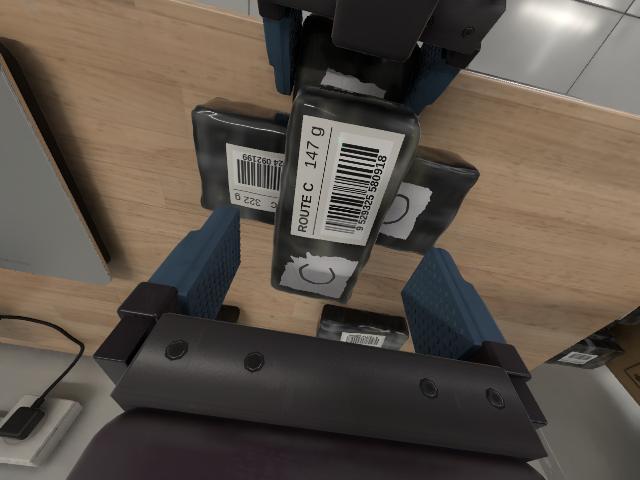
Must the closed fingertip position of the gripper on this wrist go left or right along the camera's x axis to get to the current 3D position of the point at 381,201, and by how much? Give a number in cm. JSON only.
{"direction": "right", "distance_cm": 2.5}

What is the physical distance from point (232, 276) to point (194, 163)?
166mm

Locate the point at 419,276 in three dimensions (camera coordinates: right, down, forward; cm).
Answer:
(5.1, 1.9, 12.6)

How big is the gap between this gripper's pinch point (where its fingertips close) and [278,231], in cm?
3.2

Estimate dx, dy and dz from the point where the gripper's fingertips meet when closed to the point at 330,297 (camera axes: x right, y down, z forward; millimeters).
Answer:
(2, 31, 37)

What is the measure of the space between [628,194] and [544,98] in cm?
14.0

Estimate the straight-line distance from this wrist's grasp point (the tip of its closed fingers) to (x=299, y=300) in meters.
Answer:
0.245

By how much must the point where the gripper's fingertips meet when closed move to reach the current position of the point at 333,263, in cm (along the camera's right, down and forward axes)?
(0.3, 0.6, 1.4)

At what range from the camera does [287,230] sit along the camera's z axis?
0.133 m

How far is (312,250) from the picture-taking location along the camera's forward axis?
140 millimetres

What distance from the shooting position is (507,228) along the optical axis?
0.260m

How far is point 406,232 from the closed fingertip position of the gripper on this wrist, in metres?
0.073

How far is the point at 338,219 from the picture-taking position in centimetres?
12.6

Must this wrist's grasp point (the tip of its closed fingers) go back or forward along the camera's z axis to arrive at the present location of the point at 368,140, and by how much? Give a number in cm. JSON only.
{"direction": "back", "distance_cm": 2.9}

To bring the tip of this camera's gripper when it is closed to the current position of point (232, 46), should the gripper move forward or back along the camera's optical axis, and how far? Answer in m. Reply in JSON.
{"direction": "forward", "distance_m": 0.048}

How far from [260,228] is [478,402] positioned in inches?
9.91

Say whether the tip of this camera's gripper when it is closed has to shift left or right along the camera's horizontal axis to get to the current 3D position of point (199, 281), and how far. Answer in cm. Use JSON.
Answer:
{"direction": "left", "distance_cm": 4.6}

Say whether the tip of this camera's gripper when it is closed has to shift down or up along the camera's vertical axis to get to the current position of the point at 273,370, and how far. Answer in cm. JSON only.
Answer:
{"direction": "down", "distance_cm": 2.2}

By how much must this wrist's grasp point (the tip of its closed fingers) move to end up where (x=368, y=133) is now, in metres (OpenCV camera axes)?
(0.015, -0.052, -0.031)

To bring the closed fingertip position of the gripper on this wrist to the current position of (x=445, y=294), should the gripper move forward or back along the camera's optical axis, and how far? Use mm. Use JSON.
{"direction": "back", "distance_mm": 29}
